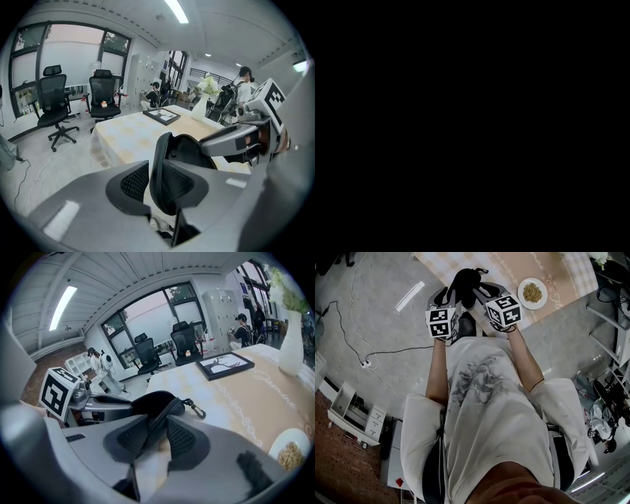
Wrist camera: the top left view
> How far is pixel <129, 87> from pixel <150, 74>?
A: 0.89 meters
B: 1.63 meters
A
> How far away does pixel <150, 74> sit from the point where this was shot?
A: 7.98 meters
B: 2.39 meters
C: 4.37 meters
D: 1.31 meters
B
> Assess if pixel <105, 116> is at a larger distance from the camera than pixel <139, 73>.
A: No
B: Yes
A
